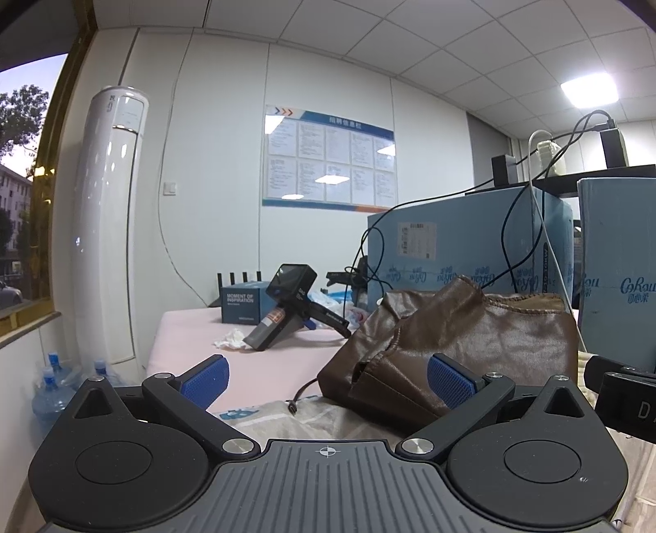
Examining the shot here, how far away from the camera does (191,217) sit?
177.8 centimetres

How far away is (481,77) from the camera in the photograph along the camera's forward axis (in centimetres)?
215.1

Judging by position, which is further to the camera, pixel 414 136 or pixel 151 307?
pixel 414 136

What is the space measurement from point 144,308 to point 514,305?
1954 millimetres

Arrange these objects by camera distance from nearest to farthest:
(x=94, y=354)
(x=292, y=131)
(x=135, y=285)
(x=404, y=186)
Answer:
1. (x=94, y=354)
2. (x=135, y=285)
3. (x=292, y=131)
4. (x=404, y=186)

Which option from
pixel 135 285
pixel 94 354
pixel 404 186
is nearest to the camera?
pixel 94 354

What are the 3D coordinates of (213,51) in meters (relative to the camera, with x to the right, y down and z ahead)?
(-0.866, -1.710, 1.666)

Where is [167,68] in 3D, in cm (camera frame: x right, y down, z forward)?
(-115.1, -150.6, 153.5)

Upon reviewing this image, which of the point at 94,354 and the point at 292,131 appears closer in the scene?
the point at 94,354

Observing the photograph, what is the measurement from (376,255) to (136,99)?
4.753ft

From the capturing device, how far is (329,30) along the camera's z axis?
174.1cm

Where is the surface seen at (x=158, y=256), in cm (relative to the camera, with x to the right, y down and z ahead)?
(-107.0, -15.5, 169.6)

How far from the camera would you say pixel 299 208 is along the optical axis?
6.958 feet

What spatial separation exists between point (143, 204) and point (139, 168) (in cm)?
24.4

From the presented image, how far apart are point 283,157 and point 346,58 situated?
1.144m

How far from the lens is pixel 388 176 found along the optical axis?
2.447 metres

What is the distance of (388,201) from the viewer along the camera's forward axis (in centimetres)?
247.0

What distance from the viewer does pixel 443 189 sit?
2.757m

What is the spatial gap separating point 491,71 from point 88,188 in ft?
10.282

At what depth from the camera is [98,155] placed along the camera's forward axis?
1.035 metres

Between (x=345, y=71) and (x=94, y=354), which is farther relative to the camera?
(x=345, y=71)

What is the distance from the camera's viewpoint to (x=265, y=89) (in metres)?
1.902

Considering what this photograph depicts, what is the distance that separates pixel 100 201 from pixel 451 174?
2.953 meters
